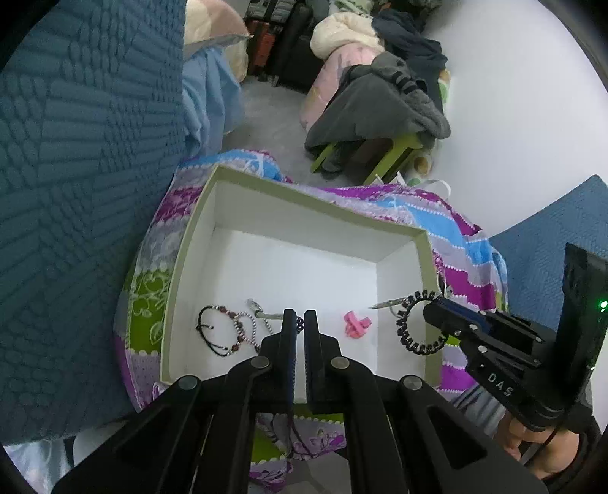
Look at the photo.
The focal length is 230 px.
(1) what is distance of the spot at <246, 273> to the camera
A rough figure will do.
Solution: Roughly 11 in
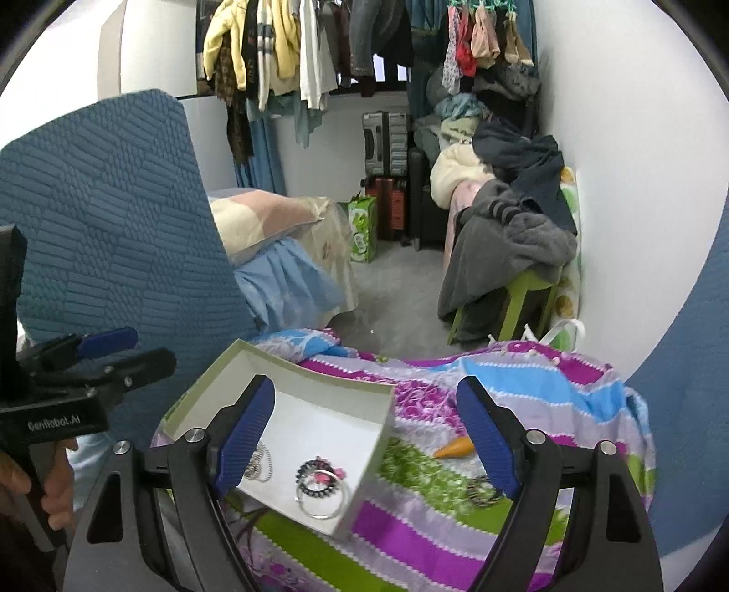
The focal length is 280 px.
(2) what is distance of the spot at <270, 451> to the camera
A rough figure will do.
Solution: Roughly 14 in
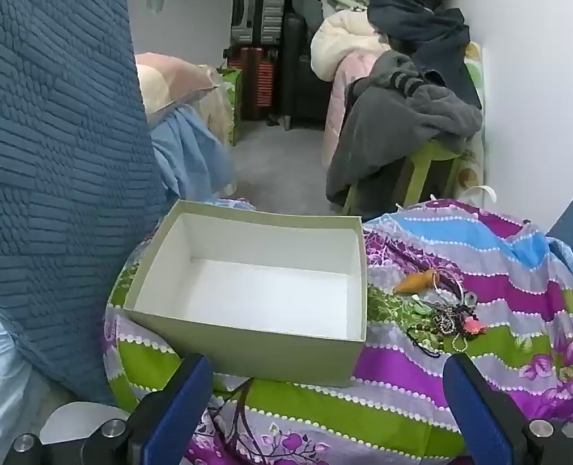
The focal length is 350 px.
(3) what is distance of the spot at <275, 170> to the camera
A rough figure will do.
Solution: Roughly 60 in
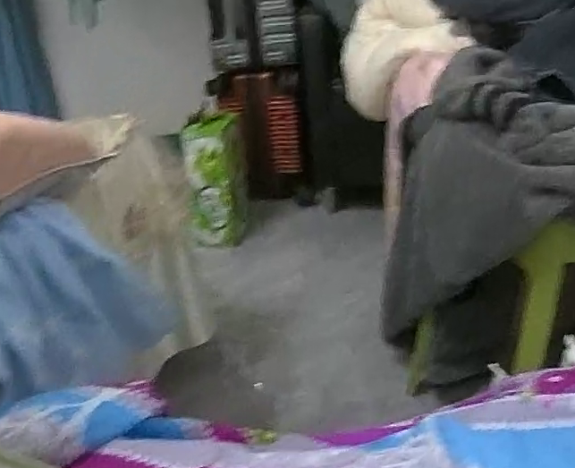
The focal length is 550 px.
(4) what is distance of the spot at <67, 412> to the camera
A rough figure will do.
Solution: Roughly 16 in
